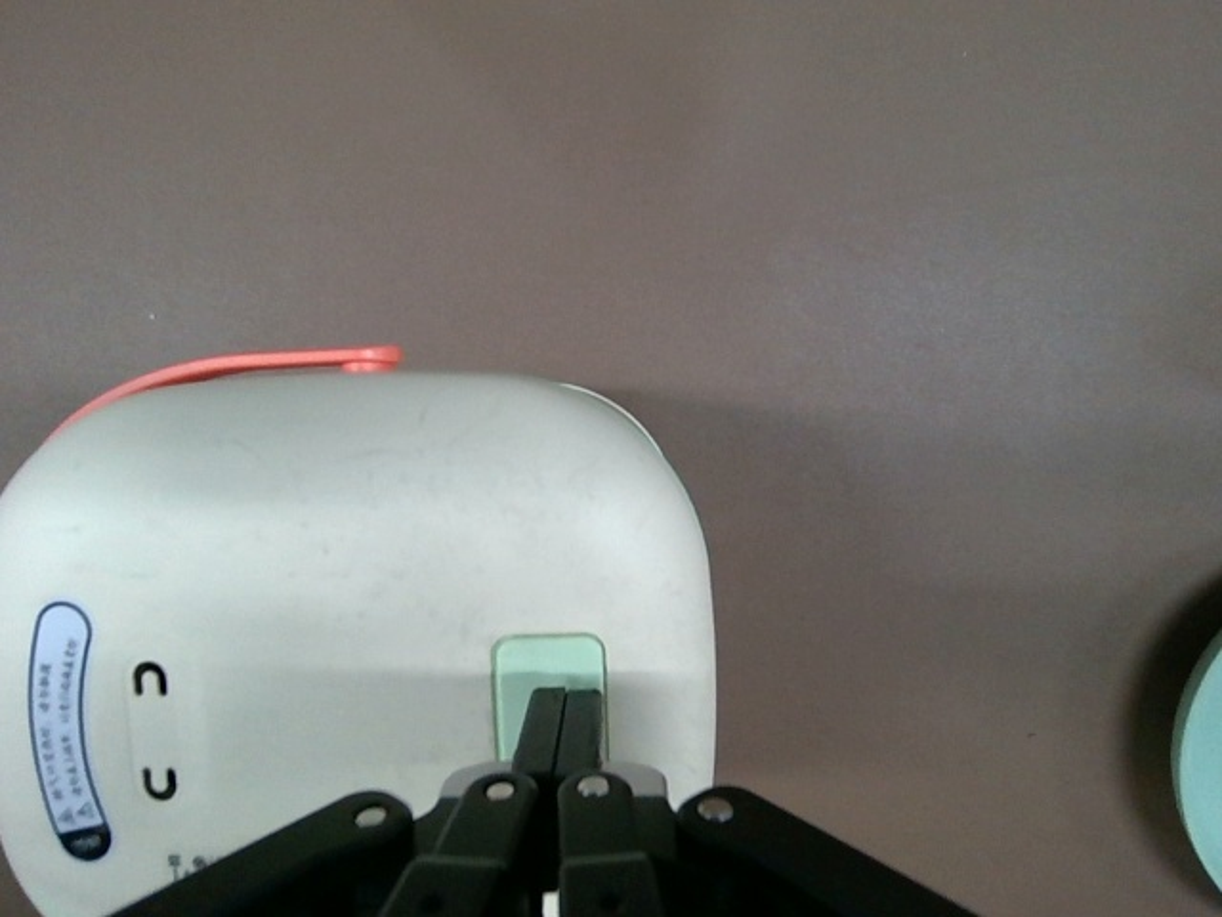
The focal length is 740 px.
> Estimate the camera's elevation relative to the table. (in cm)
34.0
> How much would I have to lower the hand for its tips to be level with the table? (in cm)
19.2
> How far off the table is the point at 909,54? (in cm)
0.0
